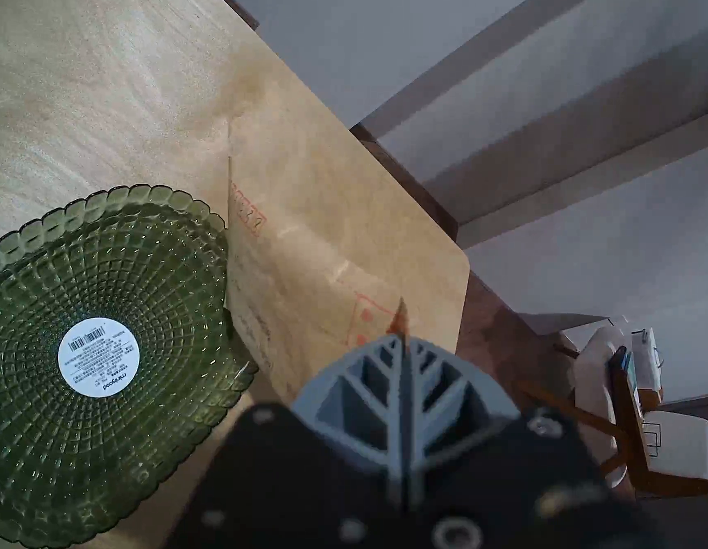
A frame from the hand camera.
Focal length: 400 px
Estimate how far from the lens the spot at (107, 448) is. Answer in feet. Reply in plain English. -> It's about 0.7 feet away.
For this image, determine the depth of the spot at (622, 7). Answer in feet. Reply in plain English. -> It's roughly 3.4 feet from the lens.
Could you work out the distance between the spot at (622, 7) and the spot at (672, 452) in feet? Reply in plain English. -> Roughly 6.2 feet in a straight line.
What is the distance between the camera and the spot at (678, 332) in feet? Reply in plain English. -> Close to 6.9 feet.
